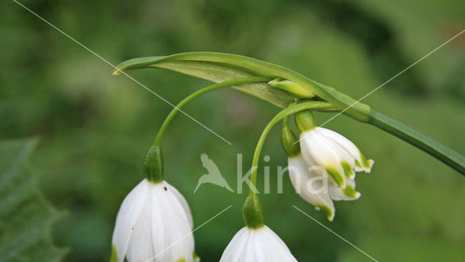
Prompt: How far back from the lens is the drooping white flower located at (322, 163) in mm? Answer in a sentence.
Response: Relative to the camera, the drooping white flower located at (322, 163) sits at a depth of 135 mm.

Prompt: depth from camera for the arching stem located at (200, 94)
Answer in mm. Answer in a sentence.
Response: In camera coordinates, the arching stem located at (200, 94) has a depth of 133 mm.

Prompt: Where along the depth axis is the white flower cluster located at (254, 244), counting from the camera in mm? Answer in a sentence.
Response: Looking through the camera, the white flower cluster located at (254, 244) is about 135 mm away.

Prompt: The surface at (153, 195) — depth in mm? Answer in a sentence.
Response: From the viewpoint of this photo, the surface at (153, 195) is 140 mm away.

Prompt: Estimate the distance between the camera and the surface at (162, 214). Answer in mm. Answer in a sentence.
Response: The surface at (162, 214) lies at roughly 140 mm from the camera.

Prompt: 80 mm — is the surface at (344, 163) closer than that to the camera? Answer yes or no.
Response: no

